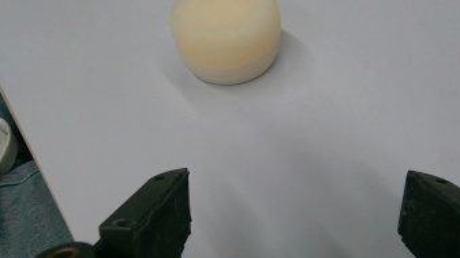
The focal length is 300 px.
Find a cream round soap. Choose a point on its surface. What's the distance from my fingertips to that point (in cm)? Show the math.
Where the fingertips would meet: pixel (289, 180), depth: about 11.2 cm
Cream round soap: pixel (224, 30), depth: about 15.9 cm
Forward = object depth - fingertip depth = 15.9 - 11.2 = 4.7 cm
Right of the fingertips: about -3.1 cm
Down from the fingertips: about -7.8 cm
Straight-line distance = sqrt(forward^2 + right^2 + down^2) = sqrt(4.7^2 + (-3.1)^2 + (-7.8)^2) = 9.6 cm
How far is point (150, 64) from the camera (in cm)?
19.6
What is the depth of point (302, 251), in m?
0.129
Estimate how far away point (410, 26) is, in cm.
19.5
